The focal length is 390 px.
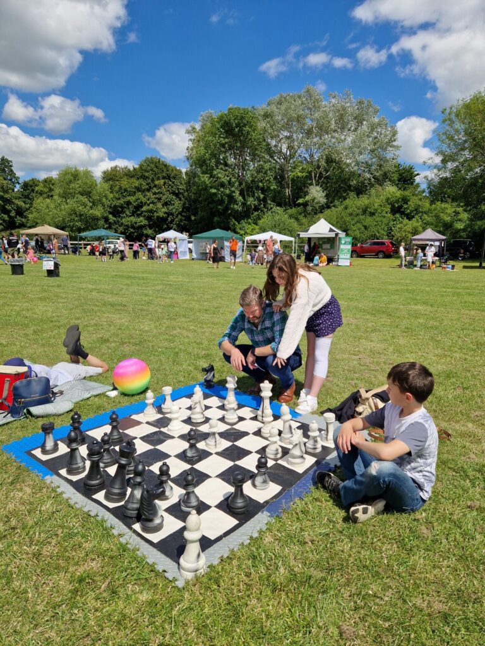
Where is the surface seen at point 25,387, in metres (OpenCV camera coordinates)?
(-2.09, 0.62, 3.79)

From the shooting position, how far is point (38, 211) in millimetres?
49906

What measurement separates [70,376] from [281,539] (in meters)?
3.25

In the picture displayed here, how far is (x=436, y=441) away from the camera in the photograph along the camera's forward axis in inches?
95.8

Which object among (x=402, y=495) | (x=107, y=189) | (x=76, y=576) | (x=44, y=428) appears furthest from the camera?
(x=107, y=189)

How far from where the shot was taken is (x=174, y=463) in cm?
301

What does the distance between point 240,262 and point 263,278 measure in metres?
12.5

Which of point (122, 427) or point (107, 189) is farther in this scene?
point (107, 189)

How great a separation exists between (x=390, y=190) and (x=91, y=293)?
34977 mm

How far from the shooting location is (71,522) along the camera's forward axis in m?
2.41

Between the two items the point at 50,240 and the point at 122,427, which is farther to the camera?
the point at 50,240

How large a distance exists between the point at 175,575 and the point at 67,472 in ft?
4.17

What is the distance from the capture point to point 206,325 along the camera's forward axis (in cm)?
770

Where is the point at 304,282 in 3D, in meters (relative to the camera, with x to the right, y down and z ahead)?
(0.59, -0.39, 3.78)

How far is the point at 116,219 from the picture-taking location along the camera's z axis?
46000mm

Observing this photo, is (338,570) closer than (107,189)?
Yes

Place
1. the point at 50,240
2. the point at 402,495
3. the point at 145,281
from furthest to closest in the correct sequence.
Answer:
1. the point at 50,240
2. the point at 145,281
3. the point at 402,495

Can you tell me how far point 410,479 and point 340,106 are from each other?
43.6 meters

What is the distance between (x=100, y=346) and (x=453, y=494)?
5.12 m

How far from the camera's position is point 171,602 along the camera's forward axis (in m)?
1.90

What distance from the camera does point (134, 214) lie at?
46562mm

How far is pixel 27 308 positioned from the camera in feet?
29.3

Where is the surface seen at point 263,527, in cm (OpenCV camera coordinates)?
(13, 124, 240)
